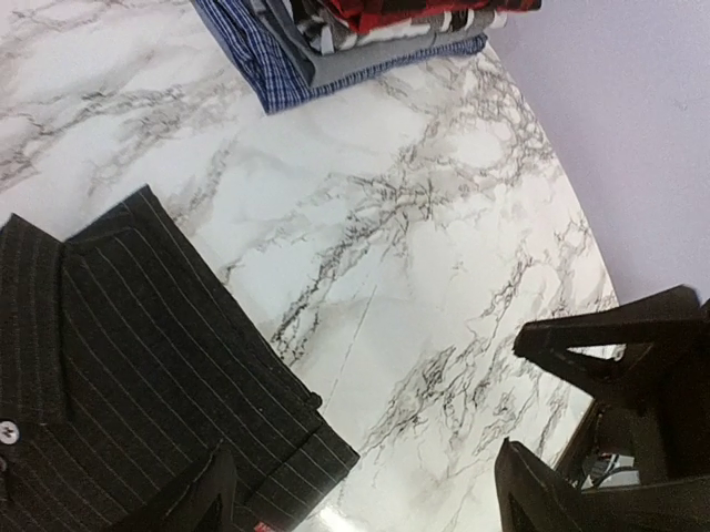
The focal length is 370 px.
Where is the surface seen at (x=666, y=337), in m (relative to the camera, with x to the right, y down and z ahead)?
(0.118, 0.025, 0.111)

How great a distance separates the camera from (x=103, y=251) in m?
0.161

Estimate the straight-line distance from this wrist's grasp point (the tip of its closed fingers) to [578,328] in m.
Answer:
0.088

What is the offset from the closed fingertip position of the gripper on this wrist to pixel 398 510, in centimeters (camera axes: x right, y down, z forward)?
(2.7, 12.9, 15.5)

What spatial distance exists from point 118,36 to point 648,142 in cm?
56.1

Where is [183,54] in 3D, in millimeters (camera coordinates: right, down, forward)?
(-127, -156, 215)

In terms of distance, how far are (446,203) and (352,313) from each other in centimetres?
12.9

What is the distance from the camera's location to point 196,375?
0.572 ft

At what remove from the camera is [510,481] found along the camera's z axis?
0.081 m

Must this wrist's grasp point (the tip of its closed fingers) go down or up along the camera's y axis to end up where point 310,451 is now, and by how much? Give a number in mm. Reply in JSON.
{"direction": "down", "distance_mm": 46}

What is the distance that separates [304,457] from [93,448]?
0.113 m

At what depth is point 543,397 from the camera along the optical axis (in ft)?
1.123

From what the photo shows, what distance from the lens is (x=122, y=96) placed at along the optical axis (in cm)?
19.3

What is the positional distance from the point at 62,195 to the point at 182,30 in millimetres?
149

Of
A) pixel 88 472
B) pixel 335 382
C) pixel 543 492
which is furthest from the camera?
pixel 335 382

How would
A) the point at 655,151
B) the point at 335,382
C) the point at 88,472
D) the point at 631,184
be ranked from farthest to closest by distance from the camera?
the point at 631,184, the point at 655,151, the point at 335,382, the point at 88,472

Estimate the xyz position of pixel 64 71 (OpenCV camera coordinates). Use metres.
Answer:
(-0.202, -0.137, 0.172)

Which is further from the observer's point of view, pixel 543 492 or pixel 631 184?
pixel 631 184

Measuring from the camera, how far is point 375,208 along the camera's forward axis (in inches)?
10.76

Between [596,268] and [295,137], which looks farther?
[596,268]

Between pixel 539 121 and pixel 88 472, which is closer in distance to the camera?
pixel 88 472

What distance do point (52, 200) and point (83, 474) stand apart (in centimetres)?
15.5

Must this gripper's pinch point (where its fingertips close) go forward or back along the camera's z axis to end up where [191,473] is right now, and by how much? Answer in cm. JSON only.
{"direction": "back", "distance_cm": 1.9}

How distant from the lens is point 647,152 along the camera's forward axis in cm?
36.4

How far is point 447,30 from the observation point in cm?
26.4

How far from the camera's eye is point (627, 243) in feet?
1.475

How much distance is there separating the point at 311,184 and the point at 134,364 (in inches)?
6.34
